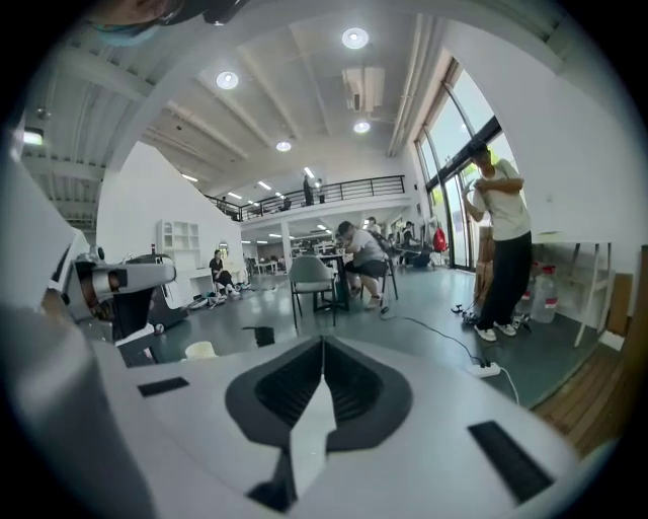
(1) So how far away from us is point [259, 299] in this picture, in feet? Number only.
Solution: 9.5
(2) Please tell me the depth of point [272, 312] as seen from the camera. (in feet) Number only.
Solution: 7.1
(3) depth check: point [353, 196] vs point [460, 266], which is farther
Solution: point [353, 196]
